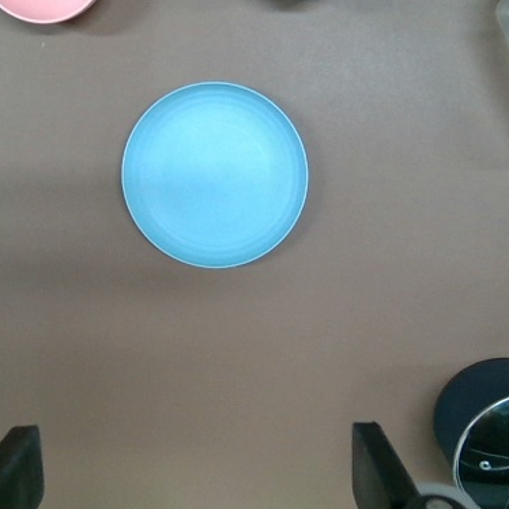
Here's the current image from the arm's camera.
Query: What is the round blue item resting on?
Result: It is resting on a plain brownish-grey surface.
Query: Along the approach axis only, how far from the fingertips to the blue plate located at x=214, y=176 in centimeters? Answer in a sentence.
Result: Along the tool axis, the blue plate located at x=214, y=176 sits beyond the tool tip by 43 cm.
Query: According to the camera on the gripper, do we move up or down to point at the blue plate located at x=214, y=176? Answer in a sentence.
Result: As shown by the wrist cam, the gripper reaches the blue plate located at x=214, y=176 in aim by moving up.
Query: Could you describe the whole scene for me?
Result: This is a view looking down at a mostly bare brownish-grey surface, with two dark gripper fingers showing at the bottom edge. A light-blue plate lies in the upper middle, and part of a pink round item peeks in at the top left. At the lower right there is a dark, rounded object with a shiny rim, partly cut off by the edge.
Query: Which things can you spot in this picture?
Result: I can see a light-blue plate, part of a pink round dish, a dark rounded object with a shiny rim, a bit of something pale at the top right edge, and two dark gripper fingers.
